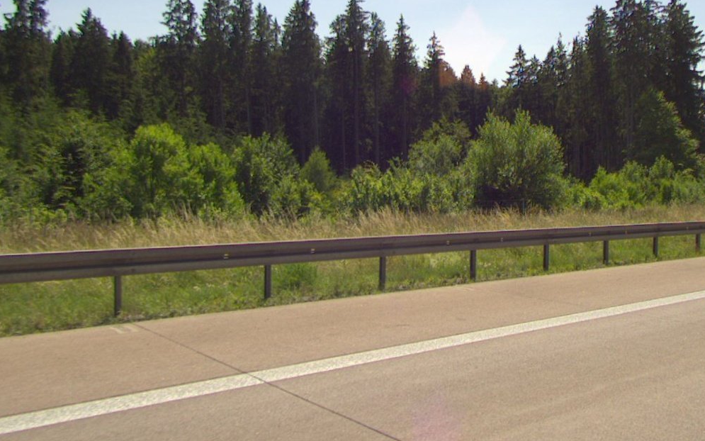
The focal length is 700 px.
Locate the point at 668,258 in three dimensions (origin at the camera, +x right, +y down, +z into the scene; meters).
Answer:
(6.80, 0.78, 14.77)

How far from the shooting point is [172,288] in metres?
9.81

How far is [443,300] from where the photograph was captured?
929cm

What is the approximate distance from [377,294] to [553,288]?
2631mm

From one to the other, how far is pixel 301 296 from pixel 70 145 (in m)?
25.3

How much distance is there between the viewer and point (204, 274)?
36.0ft

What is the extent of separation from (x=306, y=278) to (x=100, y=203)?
20.7m

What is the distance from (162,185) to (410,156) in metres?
25.0

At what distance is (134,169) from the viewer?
29.8 metres

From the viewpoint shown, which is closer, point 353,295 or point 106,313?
point 106,313

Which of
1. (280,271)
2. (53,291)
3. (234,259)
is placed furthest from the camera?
(280,271)

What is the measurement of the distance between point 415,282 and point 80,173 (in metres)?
25.1

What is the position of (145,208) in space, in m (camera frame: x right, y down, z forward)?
(-8.15, -0.48, 28.48)

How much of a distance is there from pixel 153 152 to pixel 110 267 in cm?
2269

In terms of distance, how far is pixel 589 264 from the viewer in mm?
13772

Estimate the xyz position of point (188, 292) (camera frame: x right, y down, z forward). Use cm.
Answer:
(-219, 92, 966)

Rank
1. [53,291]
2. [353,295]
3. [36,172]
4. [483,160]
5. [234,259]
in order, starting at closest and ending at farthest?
[53,291], [234,259], [353,295], [36,172], [483,160]

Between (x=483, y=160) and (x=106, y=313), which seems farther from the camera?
(x=483, y=160)

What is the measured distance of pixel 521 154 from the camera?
36.5 metres

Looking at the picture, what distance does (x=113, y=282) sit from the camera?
9.32 meters

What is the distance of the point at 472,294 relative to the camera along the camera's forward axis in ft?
32.0

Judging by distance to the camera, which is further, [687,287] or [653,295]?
[687,287]

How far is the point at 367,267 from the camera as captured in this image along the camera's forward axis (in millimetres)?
12792
